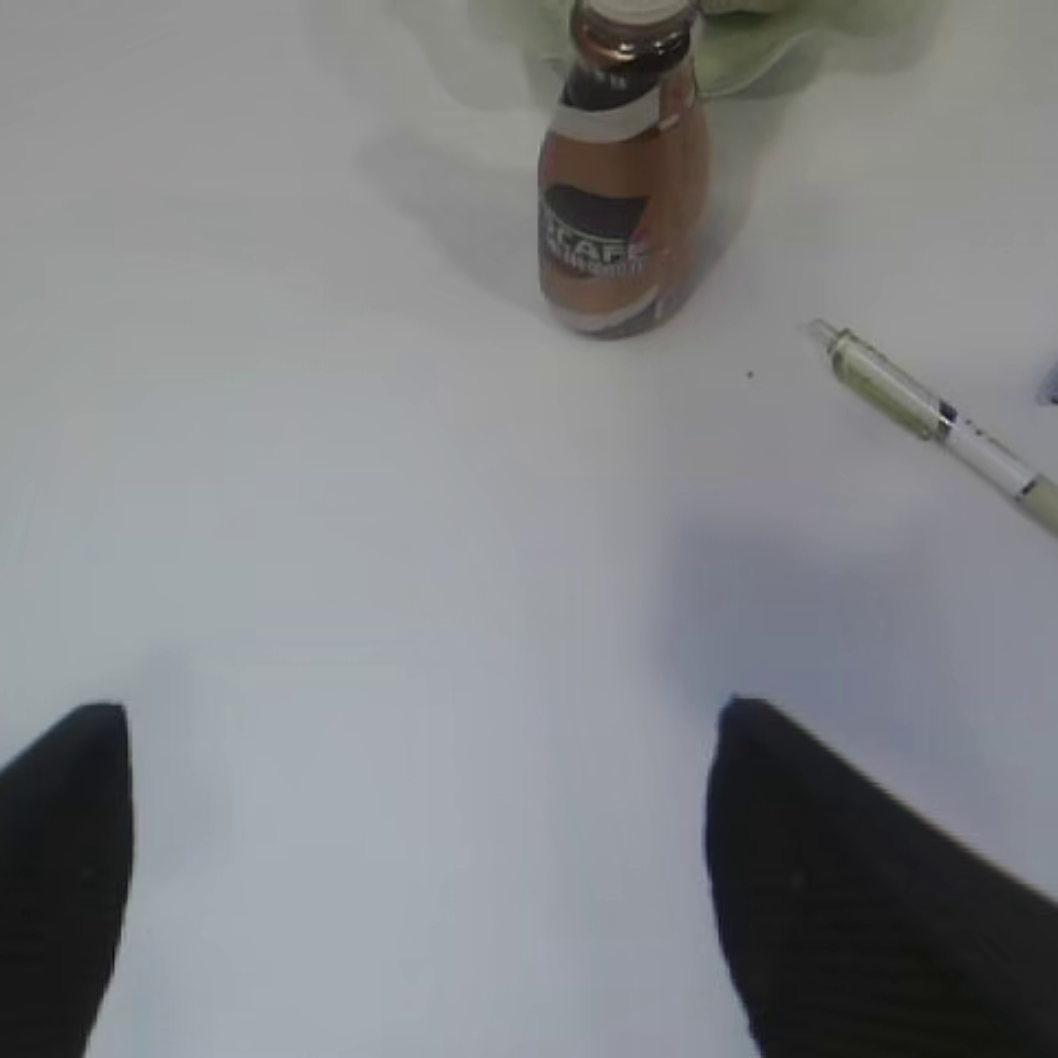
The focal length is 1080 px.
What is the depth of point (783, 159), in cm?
45.4
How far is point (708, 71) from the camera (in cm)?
46.9
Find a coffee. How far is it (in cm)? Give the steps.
Location: (622, 186)
Edges: (538, 165), (708, 170)
Size in pixels = √((708 − 538)² + (170 − 165)²) = 170 px
Actual size ≈ 5.6 cm
Depth = focal length × actual size ÷ size in pixels = 1080 × 5.6 ÷ 170 = 35.6 cm
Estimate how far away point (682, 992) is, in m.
0.341
